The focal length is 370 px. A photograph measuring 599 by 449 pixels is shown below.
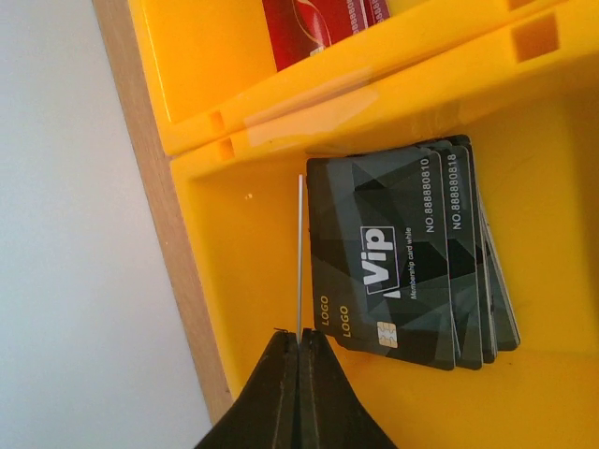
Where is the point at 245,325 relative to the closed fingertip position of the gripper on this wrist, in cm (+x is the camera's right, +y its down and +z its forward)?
(-2.2, 1.0, 6.0)

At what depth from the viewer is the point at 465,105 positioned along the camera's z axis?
0.296ft

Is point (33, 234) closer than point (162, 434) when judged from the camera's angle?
Yes

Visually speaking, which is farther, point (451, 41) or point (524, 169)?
point (524, 169)

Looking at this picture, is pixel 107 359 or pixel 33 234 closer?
pixel 33 234

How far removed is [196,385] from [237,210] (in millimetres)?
229

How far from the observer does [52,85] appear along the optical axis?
261 millimetres

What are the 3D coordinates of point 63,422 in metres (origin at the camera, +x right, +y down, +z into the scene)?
(-0.154, 0.132, 0.239)

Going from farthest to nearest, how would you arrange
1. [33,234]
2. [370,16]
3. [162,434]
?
[162,434], [33,234], [370,16]

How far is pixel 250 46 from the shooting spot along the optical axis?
0.17 m

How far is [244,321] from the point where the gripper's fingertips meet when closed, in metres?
0.06

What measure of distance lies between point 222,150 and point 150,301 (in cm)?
21.4

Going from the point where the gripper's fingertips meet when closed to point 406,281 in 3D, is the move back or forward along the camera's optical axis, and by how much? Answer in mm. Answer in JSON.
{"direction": "forward", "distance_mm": 50}

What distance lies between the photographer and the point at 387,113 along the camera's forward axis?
0.288ft

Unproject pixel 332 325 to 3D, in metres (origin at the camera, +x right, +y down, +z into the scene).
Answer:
(0.017, 0.049, 0.173)

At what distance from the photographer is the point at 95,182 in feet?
0.90

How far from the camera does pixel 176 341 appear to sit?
309 millimetres

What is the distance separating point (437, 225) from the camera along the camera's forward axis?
0.440 feet

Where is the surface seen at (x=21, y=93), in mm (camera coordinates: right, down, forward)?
(-187, -87, 246)

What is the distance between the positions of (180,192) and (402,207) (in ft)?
0.28

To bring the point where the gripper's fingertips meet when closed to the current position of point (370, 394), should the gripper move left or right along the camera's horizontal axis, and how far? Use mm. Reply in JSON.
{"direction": "right", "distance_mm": 29}

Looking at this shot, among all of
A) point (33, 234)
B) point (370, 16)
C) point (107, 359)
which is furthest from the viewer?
point (107, 359)

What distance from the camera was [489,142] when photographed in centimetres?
14.0

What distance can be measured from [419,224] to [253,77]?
10.4cm

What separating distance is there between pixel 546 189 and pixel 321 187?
8.5 centimetres

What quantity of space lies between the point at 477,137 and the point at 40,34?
29.8cm

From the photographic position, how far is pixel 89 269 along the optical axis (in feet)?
0.87
